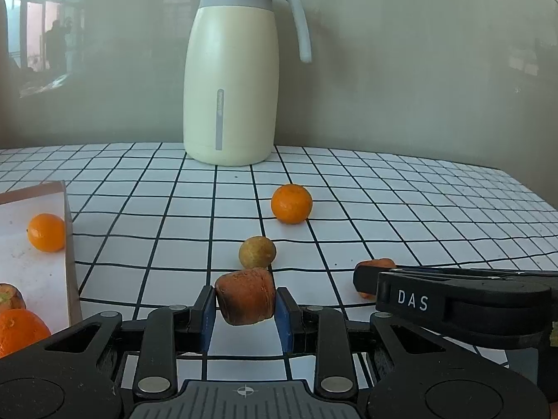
In a nearest-first ordering of the fatter carrot chunk and the loose mandarin at pixel (291,203) by distance from the camera, would placing the loose mandarin at pixel (291,203) first be correct or wrong?
wrong
Suppose a detector swapped the horizontal pixel positions of the fatter carrot chunk and the orange fruit at pixel (18,331), with x growing rightward. Would the x-value it gives the fatter carrot chunk be too small or too large?
too small
Using pixel coordinates with the origin at the top-left corner, does the orange fruit at pixel (18,331) have a smaller x value than the fatter carrot chunk?
yes
When handing tools across in bottom-to-top image order, which of the small brownish-green fruit at pixel (256,251) or the cream jug passes over first?
the small brownish-green fruit
